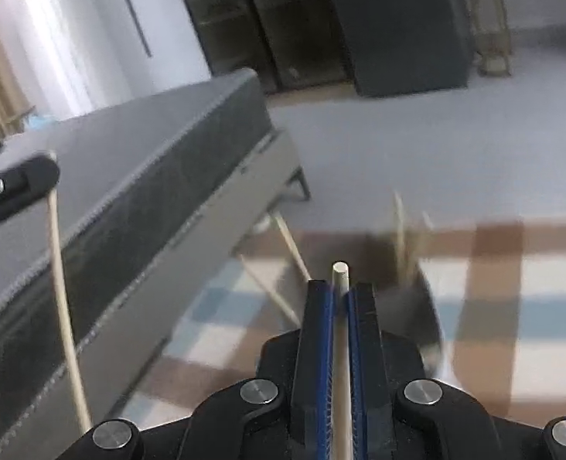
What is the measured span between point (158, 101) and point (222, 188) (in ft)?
1.464

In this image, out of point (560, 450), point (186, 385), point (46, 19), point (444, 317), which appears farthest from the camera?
point (46, 19)

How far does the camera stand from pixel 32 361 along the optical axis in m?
0.721

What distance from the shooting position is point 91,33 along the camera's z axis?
2489mm

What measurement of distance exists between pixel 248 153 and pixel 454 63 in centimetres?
102.3

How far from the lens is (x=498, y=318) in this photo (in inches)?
17.43

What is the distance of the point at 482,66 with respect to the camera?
6.137 feet

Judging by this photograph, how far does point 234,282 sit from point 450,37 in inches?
58.57

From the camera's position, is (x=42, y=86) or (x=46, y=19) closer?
(x=46, y=19)

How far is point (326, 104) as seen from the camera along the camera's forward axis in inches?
83.22

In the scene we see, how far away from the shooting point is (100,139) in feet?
4.149

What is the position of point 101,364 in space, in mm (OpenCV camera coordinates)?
(-345, 259, 836)

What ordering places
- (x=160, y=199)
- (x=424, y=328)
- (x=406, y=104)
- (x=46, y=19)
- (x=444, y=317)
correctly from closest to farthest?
(x=424, y=328)
(x=444, y=317)
(x=160, y=199)
(x=406, y=104)
(x=46, y=19)

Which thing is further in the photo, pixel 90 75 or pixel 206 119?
pixel 90 75

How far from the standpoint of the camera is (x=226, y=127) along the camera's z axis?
1173 millimetres

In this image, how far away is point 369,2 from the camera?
5.611ft

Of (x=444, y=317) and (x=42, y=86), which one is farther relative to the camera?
(x=42, y=86)

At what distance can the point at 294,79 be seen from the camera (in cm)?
222.6

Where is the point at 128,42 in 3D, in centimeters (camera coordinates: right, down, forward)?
(-92.4, -105.3, 252.4)

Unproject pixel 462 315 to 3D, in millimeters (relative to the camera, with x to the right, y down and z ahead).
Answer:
(183, 93, 467)

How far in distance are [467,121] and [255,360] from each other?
1329 millimetres

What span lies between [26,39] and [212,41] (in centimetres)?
221.5

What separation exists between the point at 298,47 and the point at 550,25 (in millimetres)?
1243
